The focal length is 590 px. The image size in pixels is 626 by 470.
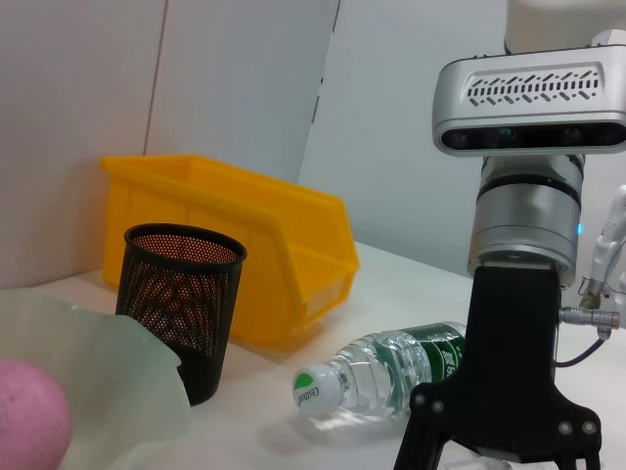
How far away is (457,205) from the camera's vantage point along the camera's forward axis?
940mm

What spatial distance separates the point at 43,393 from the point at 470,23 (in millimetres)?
801

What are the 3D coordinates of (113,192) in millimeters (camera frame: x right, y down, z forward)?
(-170, -40, 530)

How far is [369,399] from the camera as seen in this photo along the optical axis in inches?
16.12

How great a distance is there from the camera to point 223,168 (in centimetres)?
62.8

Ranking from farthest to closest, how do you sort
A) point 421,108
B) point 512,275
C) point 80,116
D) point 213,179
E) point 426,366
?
point 421,108
point 213,179
point 80,116
point 426,366
point 512,275

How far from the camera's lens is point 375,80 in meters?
0.930

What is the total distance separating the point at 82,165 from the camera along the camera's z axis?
53.4 cm

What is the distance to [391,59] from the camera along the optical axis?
91.8 centimetres

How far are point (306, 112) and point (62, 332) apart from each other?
62.9 cm

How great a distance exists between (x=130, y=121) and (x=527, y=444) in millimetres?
460

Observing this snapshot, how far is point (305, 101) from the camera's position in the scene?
0.920 meters

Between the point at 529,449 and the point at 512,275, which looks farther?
the point at 512,275

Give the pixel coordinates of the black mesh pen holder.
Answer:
(181, 294)

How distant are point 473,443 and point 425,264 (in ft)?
2.121

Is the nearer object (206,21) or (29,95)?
(29,95)

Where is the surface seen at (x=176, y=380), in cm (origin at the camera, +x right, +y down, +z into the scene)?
(-6.9, 7.6, 31.9)

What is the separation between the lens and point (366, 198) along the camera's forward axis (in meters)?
0.968
